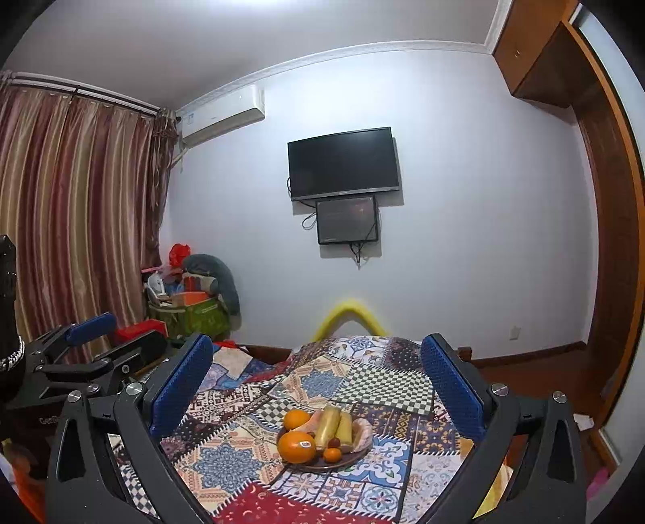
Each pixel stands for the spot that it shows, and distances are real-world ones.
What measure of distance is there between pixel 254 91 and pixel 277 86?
207mm

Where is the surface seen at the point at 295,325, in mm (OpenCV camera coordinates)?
(-143, 431, 1823)

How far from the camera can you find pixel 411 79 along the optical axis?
4.362 ft

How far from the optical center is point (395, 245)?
1547 mm

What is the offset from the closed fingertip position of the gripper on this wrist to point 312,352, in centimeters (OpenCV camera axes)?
(-1.1, 27.7, 75.2)

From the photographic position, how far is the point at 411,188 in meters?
1.466

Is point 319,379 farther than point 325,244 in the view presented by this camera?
No

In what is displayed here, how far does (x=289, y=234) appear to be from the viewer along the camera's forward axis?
1.761m

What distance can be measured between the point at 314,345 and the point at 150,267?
175.3 cm

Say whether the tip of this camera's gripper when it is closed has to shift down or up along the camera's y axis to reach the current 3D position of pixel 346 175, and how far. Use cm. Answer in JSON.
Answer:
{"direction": "up", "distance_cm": 62.7}

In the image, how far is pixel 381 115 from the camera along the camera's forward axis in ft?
4.751

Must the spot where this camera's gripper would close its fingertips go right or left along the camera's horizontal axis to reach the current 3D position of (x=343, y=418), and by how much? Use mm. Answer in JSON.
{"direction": "right", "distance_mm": 59}

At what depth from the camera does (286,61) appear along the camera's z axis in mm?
1538

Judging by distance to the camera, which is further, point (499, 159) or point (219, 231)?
point (219, 231)

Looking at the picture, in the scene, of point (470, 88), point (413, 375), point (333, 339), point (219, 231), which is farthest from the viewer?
point (219, 231)

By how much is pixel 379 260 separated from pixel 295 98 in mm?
1387

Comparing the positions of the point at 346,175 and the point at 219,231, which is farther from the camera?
the point at 219,231

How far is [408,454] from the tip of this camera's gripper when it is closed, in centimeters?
42.8

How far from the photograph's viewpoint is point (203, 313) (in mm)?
1695

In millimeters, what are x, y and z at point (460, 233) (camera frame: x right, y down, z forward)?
(935, -215, 1402)

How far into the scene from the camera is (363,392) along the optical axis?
0.614 metres

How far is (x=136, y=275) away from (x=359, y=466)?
2033 mm

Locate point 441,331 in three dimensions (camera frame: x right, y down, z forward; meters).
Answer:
(0.866, 0.436, 1.515)

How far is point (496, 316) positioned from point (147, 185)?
3014 millimetres

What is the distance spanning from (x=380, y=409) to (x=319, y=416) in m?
0.156

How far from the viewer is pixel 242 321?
6.457ft

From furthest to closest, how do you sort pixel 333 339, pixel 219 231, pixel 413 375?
pixel 219 231
pixel 333 339
pixel 413 375
